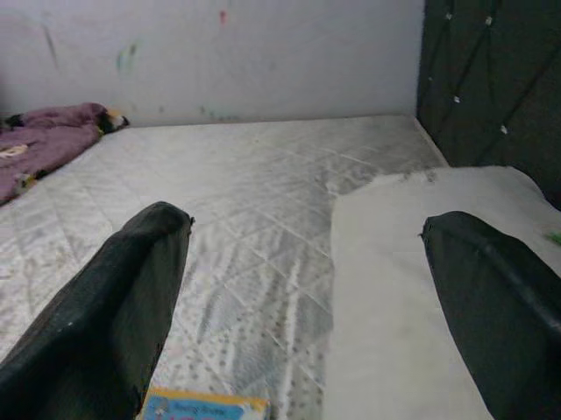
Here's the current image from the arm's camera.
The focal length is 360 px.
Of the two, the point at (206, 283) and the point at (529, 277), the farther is the point at (206, 283).
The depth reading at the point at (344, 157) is 107.3 centimetres.
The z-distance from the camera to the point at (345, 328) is 42.6 centimetres.
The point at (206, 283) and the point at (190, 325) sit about 9.6 centimetres from each other.
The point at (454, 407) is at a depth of 28.4 centimetres.
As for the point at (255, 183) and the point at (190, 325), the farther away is the point at (255, 183).
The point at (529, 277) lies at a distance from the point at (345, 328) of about 38.5 centimetres.
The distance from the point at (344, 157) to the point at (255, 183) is 28.8 centimetres.
